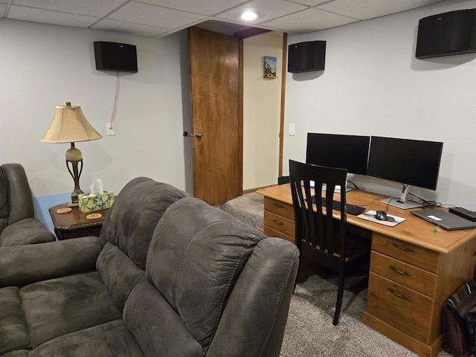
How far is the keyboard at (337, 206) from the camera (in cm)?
230.8
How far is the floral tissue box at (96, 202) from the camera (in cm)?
254.1
